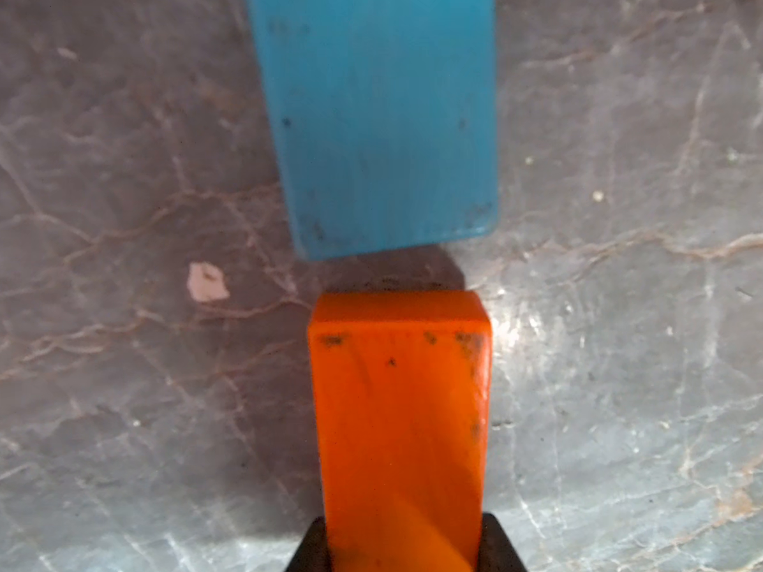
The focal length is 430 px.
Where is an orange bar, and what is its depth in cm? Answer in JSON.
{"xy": [398, 348], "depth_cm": 6.6}
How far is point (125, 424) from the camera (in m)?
0.084
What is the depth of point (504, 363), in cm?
8.9
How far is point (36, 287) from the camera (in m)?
0.072
